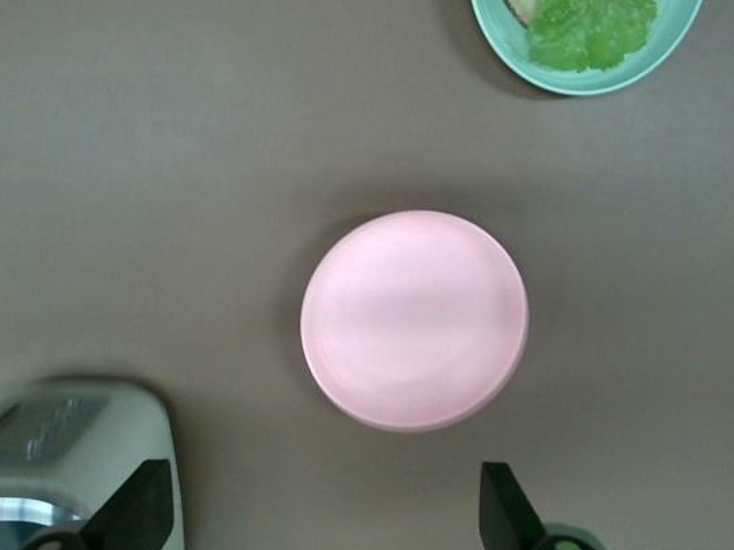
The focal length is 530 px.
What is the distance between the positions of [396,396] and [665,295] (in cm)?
28.0

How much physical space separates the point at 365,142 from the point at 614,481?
43.2cm

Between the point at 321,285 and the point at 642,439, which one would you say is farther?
the point at 642,439

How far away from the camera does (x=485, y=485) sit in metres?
0.140

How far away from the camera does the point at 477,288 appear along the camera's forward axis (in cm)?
47.8

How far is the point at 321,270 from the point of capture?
1.460 feet

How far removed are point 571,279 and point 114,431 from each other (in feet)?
1.351

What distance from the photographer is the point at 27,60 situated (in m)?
0.407

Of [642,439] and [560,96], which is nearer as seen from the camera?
[560,96]

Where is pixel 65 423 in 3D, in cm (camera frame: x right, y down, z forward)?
(-21.9, 10.8, 37.0)

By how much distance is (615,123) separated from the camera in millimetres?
472

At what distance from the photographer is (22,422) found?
1.210 feet

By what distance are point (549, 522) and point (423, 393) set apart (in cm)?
21.3

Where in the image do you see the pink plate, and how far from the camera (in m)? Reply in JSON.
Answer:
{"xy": [414, 320], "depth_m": 0.480}

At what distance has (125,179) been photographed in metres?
0.432

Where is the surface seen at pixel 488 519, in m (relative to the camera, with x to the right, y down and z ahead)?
(0.032, 0.065, 0.137)

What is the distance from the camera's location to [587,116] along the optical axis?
46.8 centimetres
